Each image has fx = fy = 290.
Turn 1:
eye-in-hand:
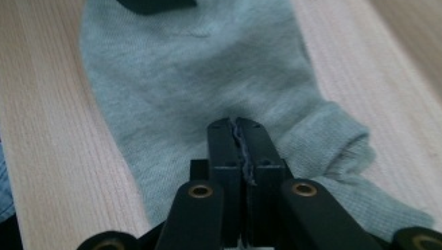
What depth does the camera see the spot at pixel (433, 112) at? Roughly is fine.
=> The spot at pixel (433, 112) sits about 0.12 metres away.
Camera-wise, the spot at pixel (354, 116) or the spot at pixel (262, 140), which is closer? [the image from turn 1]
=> The spot at pixel (262, 140) is closer.
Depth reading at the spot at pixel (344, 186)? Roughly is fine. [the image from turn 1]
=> About 0.09 metres.
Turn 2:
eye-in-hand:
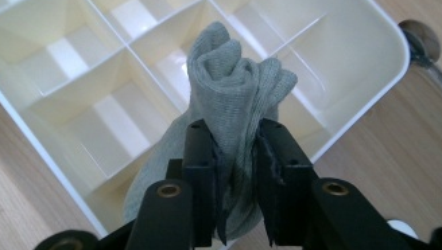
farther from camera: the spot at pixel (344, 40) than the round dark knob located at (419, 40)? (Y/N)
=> N.
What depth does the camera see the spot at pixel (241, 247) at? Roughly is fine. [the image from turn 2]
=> The camera is 0.20 metres from the spot at pixel (241, 247).
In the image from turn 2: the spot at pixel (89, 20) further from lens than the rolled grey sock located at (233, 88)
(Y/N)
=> Y.
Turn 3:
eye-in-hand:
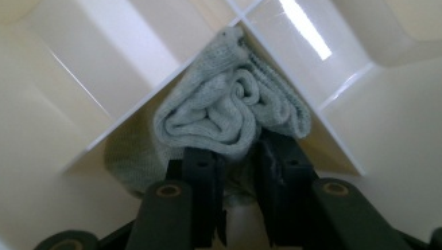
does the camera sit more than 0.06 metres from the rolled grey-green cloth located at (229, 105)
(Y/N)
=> Y.
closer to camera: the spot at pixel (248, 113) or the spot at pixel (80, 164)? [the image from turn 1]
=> The spot at pixel (248, 113) is nearer the lens.
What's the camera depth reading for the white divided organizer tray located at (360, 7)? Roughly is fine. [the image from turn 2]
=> I'd say 0.18 metres.
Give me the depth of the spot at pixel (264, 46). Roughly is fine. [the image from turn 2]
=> The depth is 0.24 metres.
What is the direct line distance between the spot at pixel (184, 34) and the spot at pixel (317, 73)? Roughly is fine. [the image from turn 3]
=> 0.06 metres
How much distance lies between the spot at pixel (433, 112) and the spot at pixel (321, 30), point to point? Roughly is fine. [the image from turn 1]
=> It's about 0.06 metres.
